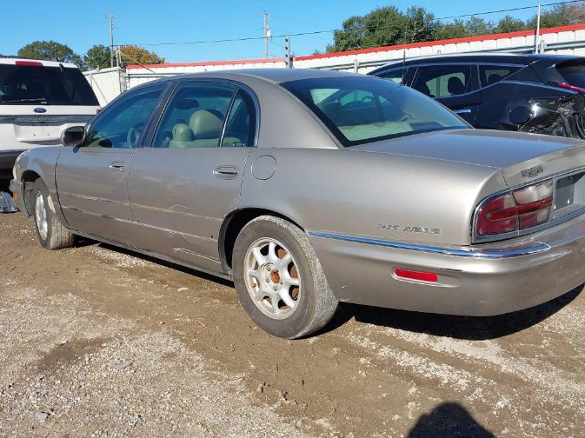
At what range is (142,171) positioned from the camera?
414cm

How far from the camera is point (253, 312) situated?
355cm

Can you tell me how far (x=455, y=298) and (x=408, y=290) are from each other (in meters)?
0.22

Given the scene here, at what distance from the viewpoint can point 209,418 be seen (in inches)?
105

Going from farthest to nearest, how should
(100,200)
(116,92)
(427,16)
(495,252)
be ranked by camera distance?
(427,16) → (116,92) → (100,200) → (495,252)

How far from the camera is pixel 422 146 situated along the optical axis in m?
3.09

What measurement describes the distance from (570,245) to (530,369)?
67 centimetres

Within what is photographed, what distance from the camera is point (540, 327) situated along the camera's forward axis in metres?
3.60

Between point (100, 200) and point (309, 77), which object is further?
point (100, 200)

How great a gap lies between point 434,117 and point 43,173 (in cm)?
357

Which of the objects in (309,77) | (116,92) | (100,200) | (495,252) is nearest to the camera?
(495,252)

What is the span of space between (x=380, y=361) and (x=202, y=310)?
4.40ft

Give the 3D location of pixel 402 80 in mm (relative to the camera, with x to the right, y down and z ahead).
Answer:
(1406, -1767, 7440)

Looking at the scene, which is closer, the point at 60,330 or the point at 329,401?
the point at 329,401

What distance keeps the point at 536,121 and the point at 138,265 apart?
4.06 meters

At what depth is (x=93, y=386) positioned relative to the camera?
2.97m

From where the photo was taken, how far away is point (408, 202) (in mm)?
2760

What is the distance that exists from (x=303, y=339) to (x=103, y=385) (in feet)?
3.75

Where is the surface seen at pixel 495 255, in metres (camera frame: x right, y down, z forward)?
(0.91, 0.16, 2.65)

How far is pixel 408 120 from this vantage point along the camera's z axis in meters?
3.70

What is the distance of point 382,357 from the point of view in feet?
10.6

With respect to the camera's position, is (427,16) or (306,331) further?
(427,16)

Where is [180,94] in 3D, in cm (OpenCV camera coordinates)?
(-81, -90, 421)
